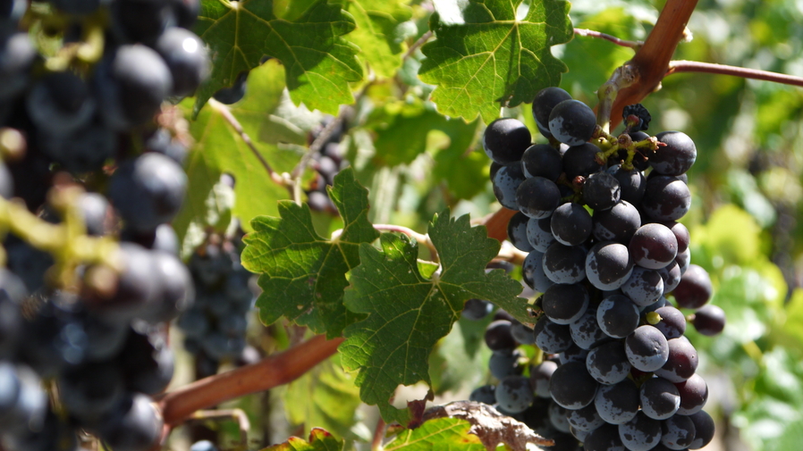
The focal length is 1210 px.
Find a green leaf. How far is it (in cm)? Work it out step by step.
Position in the image: (417, 303)
Opposite edges: (350, 369), (485, 229)
Apparent span = √((485 - 350)² + (369 - 229)²) = 194 px
Actual span ≈ 5.8 cm
Depth = focal length · actual span / apparent span = 1210 · 5.8 / 194 = 36.2 cm
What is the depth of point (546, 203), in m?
0.334
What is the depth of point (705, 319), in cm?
39.7
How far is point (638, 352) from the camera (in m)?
0.337
